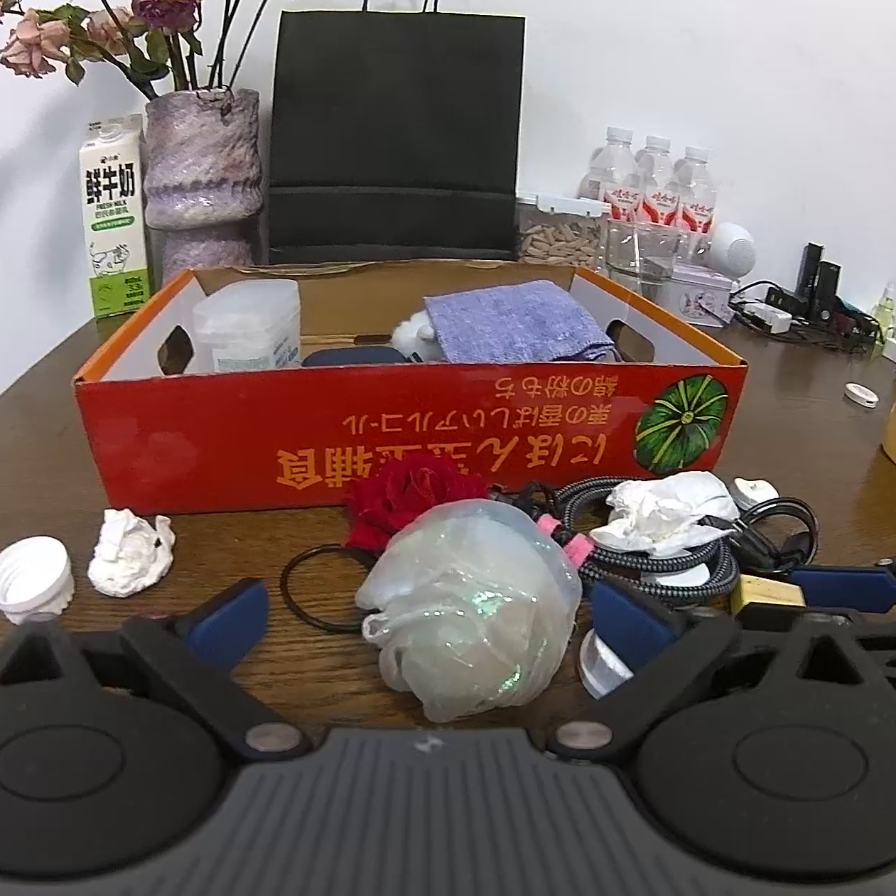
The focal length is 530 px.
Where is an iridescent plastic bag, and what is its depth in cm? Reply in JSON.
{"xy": [472, 596], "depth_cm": 13.2}
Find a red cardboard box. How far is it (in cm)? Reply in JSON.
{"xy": [263, 439], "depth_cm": 21.4}
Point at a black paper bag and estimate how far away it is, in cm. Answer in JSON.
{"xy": [393, 150], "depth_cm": 47.3}
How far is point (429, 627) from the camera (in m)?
0.131
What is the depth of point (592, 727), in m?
0.062
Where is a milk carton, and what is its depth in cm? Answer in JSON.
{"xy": [109, 163], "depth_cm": 43.5}
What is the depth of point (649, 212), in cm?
58.5
